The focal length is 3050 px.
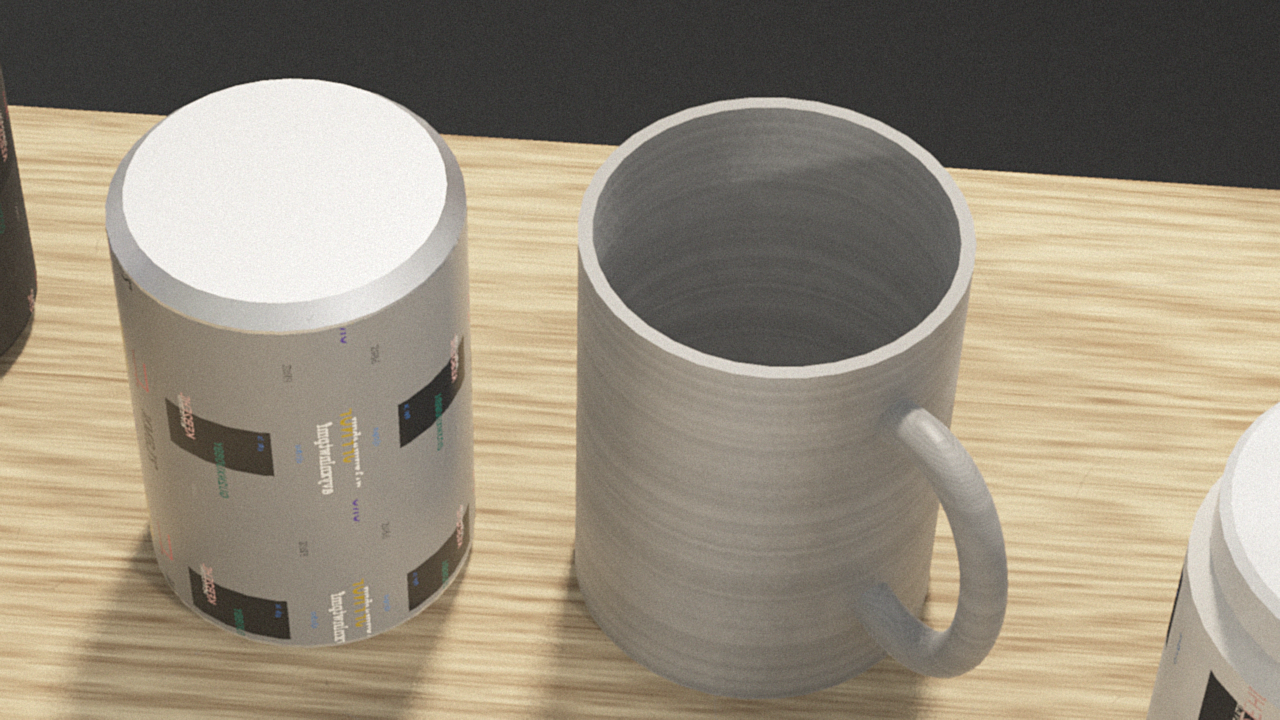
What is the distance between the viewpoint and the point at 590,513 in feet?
2.186

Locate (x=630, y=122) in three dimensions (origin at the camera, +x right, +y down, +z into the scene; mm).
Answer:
(-5, -134, 1717)

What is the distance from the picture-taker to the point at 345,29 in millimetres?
1765

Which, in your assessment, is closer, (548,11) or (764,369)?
(764,369)

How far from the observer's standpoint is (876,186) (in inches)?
25.91

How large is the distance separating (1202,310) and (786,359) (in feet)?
0.388

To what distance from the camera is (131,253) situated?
0.613 meters

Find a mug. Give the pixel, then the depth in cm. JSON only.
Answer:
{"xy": [776, 468], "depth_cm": 61.8}

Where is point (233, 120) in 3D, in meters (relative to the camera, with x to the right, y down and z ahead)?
(-0.085, -0.050, 0.638)

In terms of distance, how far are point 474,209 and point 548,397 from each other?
0.222ft

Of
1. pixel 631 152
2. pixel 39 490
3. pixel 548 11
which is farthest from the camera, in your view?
pixel 548 11

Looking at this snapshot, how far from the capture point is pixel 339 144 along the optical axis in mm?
634

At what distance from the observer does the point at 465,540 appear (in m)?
0.690

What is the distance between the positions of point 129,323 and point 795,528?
144mm

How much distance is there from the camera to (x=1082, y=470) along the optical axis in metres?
0.723

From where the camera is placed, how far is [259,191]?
62.4 cm

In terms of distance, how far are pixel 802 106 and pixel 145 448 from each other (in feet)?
0.522

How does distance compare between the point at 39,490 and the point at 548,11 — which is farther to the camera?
the point at 548,11
